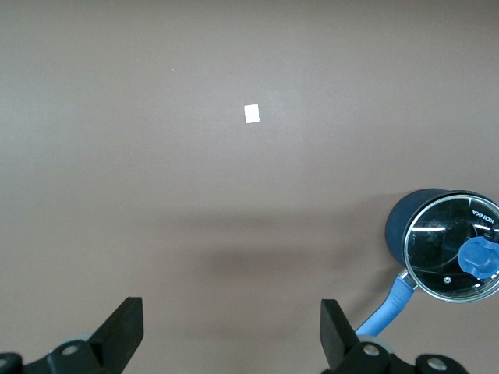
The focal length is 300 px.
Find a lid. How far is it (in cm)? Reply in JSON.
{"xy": [460, 217], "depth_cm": 45.8}
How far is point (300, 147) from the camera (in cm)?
54.0
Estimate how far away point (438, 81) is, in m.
0.520
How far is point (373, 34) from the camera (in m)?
0.514
